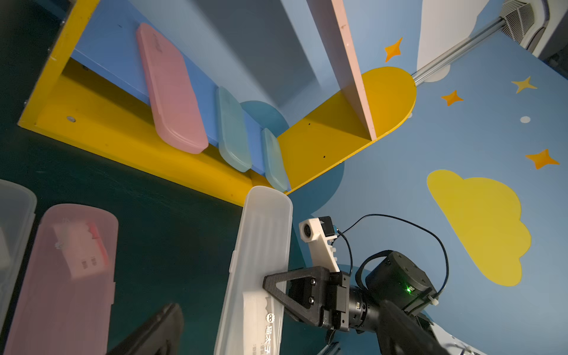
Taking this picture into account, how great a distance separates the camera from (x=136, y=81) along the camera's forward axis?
0.876 feet

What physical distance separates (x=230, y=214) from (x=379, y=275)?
38.0cm

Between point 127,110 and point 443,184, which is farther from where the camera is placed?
point 443,184

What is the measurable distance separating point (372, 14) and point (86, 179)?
2.440 ft

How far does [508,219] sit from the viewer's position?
57.8 cm

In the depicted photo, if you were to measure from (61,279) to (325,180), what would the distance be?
82.4cm

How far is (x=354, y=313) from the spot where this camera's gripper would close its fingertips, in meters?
0.229

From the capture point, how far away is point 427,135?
73.0 cm

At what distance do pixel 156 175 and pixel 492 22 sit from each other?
3.694 ft

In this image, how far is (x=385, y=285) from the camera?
280 mm

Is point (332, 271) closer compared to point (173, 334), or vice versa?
point (173, 334)

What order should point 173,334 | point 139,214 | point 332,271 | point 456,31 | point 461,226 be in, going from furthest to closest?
point 456,31 → point 461,226 → point 139,214 → point 332,271 → point 173,334

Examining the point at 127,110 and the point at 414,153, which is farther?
the point at 414,153

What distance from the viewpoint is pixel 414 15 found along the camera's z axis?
58.4 centimetres

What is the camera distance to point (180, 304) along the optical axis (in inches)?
12.90

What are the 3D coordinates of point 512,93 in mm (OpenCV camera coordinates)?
(740, -300, 634)

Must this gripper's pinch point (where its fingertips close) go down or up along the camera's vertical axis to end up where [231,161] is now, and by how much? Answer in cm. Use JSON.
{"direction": "up", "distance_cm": 10.6}

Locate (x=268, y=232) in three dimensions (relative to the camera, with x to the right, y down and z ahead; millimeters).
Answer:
(-17, 55, 293)

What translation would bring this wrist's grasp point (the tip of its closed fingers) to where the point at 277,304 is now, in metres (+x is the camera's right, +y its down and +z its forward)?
(-0.003, 0.084, 0.164)

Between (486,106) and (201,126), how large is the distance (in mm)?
898

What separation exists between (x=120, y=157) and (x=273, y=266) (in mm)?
315

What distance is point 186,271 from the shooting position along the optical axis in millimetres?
362

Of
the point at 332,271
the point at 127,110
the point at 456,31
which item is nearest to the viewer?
the point at 332,271

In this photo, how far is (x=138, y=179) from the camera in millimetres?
364

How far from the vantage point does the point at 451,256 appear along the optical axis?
2.052 feet

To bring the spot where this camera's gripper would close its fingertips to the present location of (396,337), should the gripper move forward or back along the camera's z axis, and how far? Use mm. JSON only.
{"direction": "back", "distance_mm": 19}

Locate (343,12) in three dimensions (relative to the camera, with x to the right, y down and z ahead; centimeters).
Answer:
(8.1, -21.9, 25.7)
